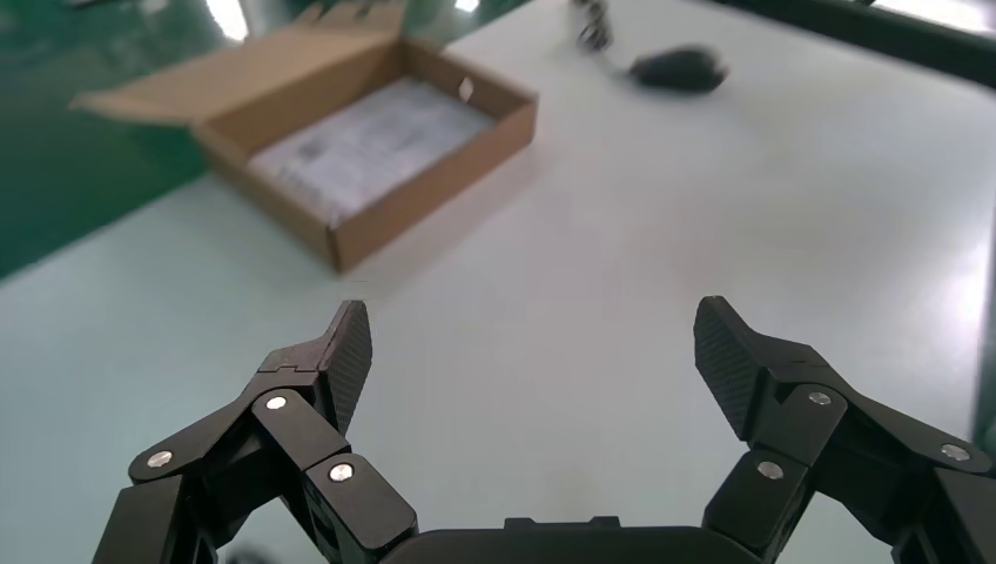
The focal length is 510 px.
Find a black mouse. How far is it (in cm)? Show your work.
Location: (686, 69)
Edges: (630, 69), (726, 69)
Span in pixels = 726 - 630 = 96 px
True span ~ 11.8 cm
Depth = focal length * true span / span in pixels = 510 * 11.8 / 96 = 62.7 cm
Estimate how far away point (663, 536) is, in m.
0.079
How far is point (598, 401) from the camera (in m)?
0.356
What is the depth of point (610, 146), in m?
0.571
